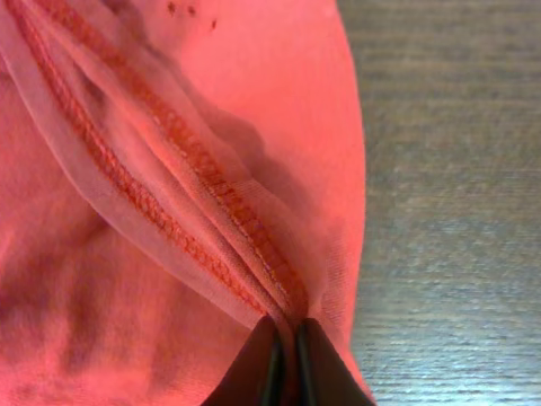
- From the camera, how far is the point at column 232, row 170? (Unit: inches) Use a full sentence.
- From where the picture was taken, the point at column 232, row 170 is about 4.4 inches away.
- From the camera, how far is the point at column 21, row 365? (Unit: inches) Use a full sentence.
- From where the picture was taken, the point at column 21, row 365 is about 4.6 inches away.
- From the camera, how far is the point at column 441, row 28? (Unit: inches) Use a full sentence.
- From where the picture was taken, the point at column 441, row 28 is about 4.4 inches away.
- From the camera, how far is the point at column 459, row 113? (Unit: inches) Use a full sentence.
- From where the picture was taken, the point at column 459, row 113 is about 4.4 inches away.
